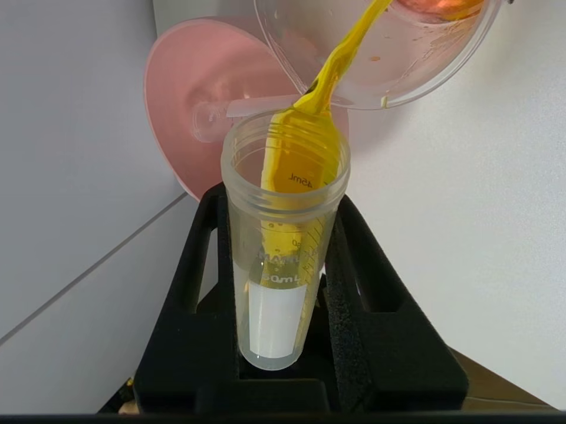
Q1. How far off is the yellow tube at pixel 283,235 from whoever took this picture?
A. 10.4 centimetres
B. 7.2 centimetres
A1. A

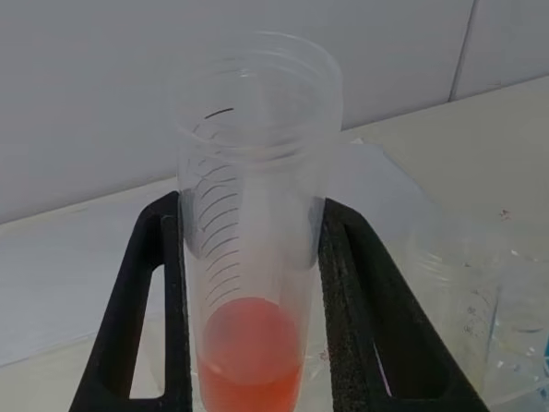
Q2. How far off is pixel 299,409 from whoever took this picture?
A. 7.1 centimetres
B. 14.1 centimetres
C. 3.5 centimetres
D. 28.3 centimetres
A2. D

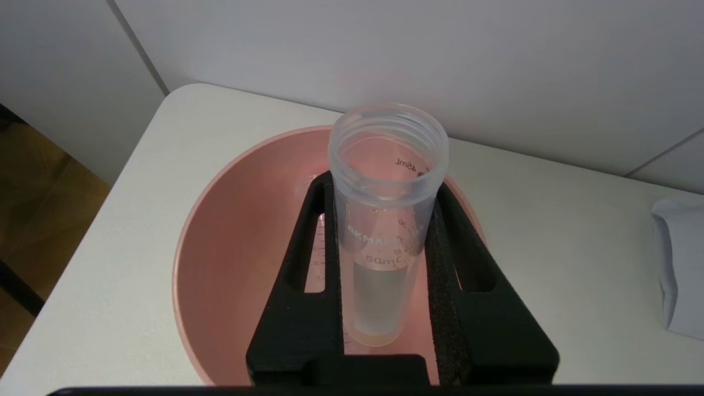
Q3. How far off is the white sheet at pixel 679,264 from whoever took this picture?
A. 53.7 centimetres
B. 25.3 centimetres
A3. B

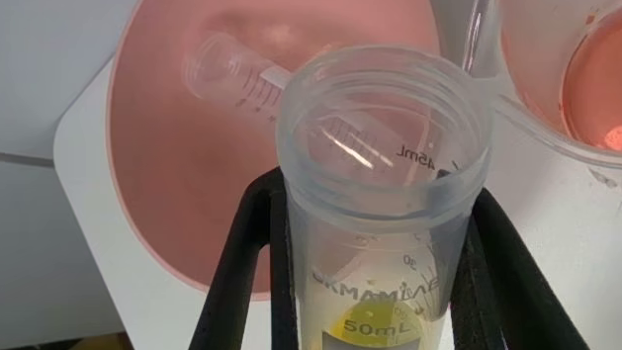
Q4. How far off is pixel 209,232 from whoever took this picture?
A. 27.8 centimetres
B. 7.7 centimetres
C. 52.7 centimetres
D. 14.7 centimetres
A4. A

